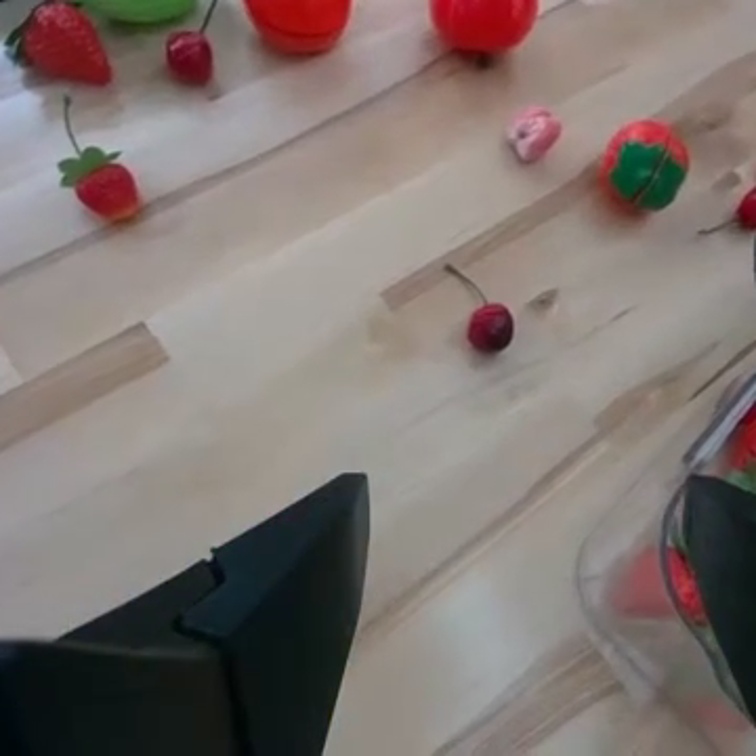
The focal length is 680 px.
Question: gripper to the container @ column 635, row 603: go left or go right?
Answer: right

Question: How far ahead of your fingertips is the container @ column 635, row 603, counting only the way the gripper faces? (Unit: cm)
Answer: 15.9 cm

Question: Give the vertical distance between the gripper's pointing direction and the container @ column 635, row 603 in the hand-mounted camera view. (Unit: cm)
Answer: down 14.2 cm

